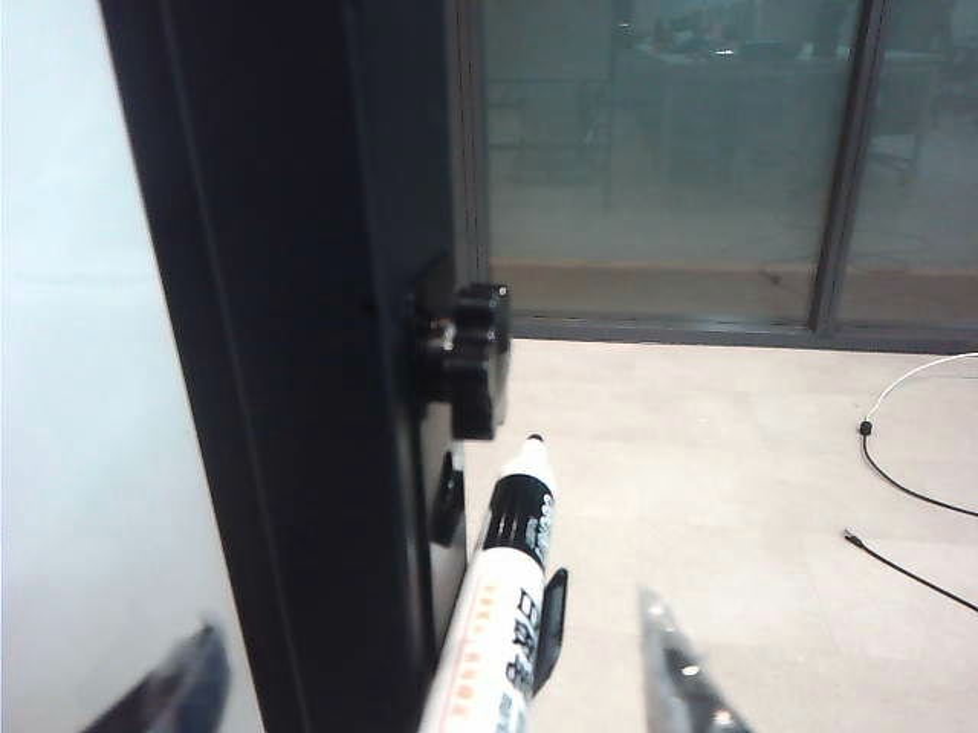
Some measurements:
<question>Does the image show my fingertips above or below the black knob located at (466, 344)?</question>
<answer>below</answer>
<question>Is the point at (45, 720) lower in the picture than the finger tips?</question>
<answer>yes</answer>
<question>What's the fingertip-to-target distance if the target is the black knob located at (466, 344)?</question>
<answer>about 1.6 in</answer>
